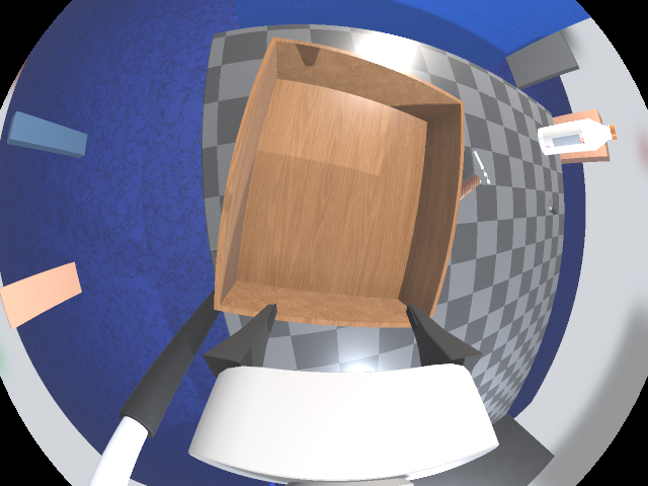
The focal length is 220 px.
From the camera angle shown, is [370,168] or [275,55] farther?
[370,168]

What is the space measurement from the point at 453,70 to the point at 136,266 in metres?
1.45

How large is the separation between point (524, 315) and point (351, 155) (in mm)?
538

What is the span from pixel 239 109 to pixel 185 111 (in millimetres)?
1003

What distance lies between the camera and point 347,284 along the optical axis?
24.5 cm

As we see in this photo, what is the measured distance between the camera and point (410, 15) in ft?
1.02

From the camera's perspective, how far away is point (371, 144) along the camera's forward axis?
0.742ft

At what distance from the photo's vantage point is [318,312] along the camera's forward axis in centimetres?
18.7

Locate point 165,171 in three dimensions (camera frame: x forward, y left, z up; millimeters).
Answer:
(840, 785, 353)

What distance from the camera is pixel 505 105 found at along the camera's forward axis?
10.13 inches

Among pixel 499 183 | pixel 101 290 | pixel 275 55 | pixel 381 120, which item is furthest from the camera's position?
pixel 101 290

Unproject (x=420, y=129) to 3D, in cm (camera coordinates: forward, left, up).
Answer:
(23.3, -12.3, 14.5)

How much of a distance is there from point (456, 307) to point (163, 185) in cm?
120.9

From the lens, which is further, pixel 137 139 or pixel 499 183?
pixel 137 139

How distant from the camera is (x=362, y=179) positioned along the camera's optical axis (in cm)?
23.1

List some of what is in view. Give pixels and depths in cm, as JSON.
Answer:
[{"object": "bin", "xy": [339, 191], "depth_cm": 22.8}]

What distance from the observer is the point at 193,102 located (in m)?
0.81

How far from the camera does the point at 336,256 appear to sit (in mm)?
238
